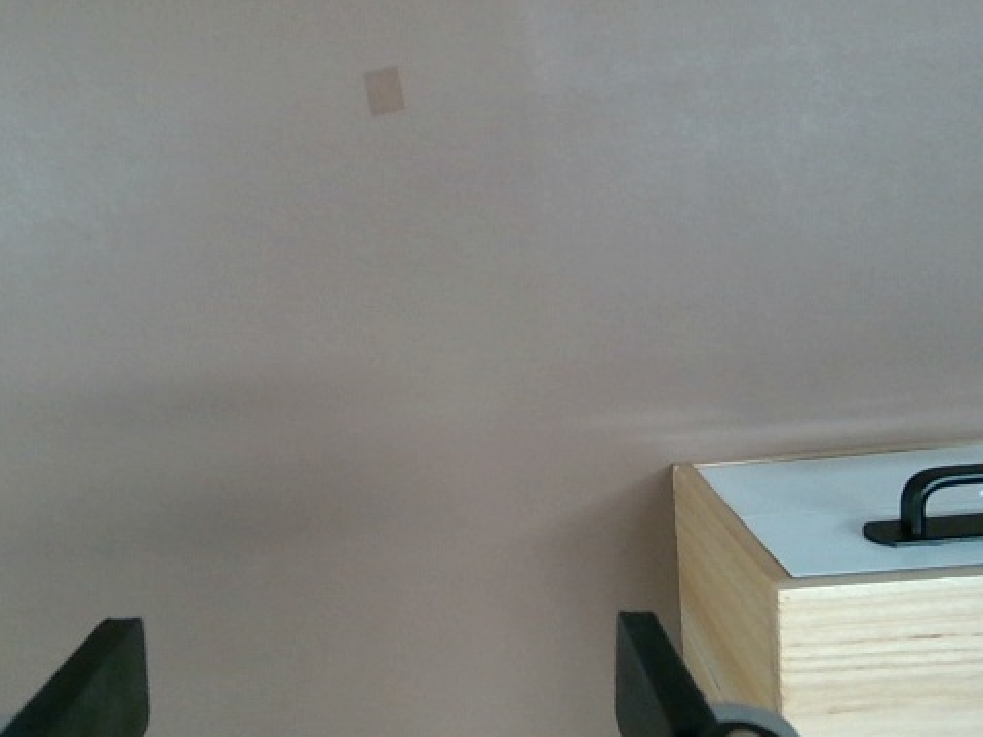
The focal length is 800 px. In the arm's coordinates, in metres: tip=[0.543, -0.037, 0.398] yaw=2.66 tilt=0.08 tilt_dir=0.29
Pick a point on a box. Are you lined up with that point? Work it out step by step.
Box: at (932, 647)
Where the gripper would land: (452, 335)
Error right in the image ≈ 0.226 m
Error up in the image ≈ -0.115 m
Image right, in the arm's axes = (cos(yaw), sin(yaw)) = (cos(2.66), sin(2.66)) = (-0.886, 0.463)
Image up, in the arm's axes = (-sin(yaw), cos(yaw)) = (-0.463, -0.886)
Move = error right × image right + error up × image up = 0.226 × (-0.886, 0.463) + (-0.115) × (-0.463, -0.886) = (-0.147, 0.207) m
New position = tip + move = (0.543, -0.037) + (-0.147, 0.207) = (0.396, 0.170) m
Distance to move = √((-0.147)² + 0.207²) = 0.254 m
Lined up (within 0.02 m)? 0.254 ≥ 0.02, so no
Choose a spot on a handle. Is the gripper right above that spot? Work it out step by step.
Handle: at (914, 526)
Where the gripper would land: (452, 335)
Error right in the image ≈ 0.240 m
Error up in the image ≈ -0.075 m
Image right, in the arm's axes = (cos(yaw), sin(yaw)) = (cos(2.66), sin(2.66)) = (-0.886, 0.463)
Image up, in the arm's axes = (-sin(yaw), cos(yaw)) = (-0.463, -0.886)
Move = error right × image right + error up × image up = 0.240 × (-0.886, 0.463) + (-0.075) × (-0.463, -0.886) = (-0.178, 0.178) m
New position = tip + move = (0.543, -0.037) + (-0.178, 0.178) = (0.365, 0.141) m
Distance to move = √((-0.178)² + 0.178²) = 0.252 m
Lined up (within 0.02 m)? 0.252 ≥ 0.02, so no
